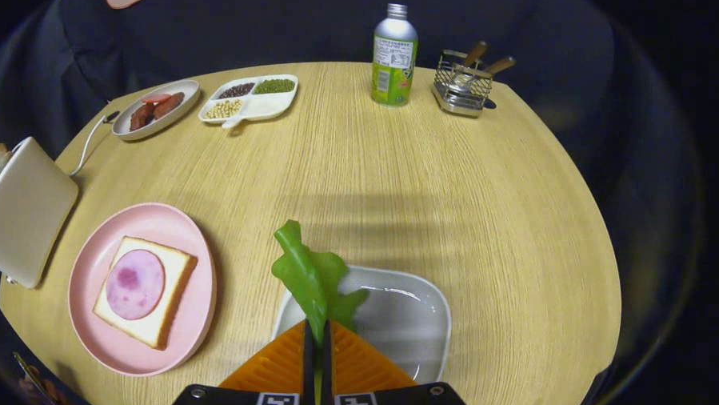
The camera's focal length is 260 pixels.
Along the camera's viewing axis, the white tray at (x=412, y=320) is 19 cm out.
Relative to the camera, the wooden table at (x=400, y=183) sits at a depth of 28 cm.
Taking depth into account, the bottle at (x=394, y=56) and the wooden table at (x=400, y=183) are 20 cm apart.
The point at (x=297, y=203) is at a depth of 26 cm.
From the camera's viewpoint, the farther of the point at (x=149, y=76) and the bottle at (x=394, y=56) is the point at (x=149, y=76).
